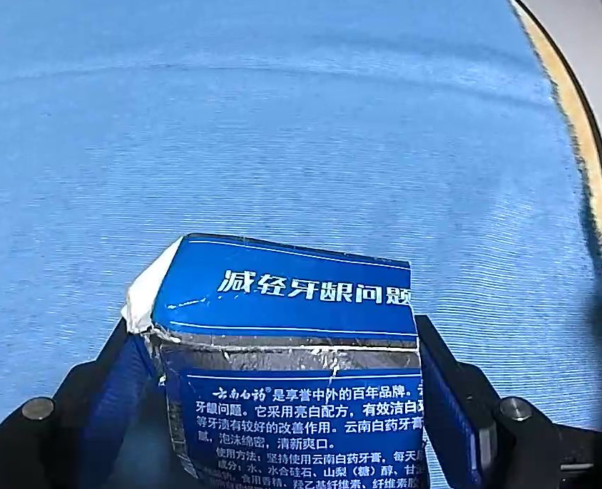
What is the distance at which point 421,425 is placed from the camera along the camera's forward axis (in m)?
0.09

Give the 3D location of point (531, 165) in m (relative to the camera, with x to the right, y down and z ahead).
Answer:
(0.137, -0.044, 0.232)

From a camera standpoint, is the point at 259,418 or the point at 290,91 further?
the point at 290,91

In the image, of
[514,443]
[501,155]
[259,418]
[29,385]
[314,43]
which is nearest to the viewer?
[514,443]

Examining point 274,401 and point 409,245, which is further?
point 409,245

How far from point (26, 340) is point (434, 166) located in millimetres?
235

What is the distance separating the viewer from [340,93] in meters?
0.26

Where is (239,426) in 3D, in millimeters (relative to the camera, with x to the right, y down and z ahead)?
(-14, 42, 94)

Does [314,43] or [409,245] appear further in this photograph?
[314,43]

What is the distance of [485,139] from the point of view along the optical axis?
0.785 feet

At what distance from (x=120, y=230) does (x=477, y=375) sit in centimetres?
18.6

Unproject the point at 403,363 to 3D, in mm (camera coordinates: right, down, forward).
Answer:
(23, 27, 95)

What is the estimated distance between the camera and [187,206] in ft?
0.73

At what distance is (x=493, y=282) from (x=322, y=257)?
4.85 inches

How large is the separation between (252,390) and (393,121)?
194 millimetres

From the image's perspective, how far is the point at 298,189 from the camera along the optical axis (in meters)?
0.23

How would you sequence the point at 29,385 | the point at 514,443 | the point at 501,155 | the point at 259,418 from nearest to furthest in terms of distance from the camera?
the point at 514,443 → the point at 259,418 → the point at 29,385 → the point at 501,155

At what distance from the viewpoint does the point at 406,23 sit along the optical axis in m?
0.29

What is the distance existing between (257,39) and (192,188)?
12.8 cm

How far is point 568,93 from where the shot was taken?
0.26 m

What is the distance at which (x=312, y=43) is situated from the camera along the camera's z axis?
277mm

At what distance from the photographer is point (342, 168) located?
0.23 m

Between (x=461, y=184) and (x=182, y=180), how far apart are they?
0.497 ft
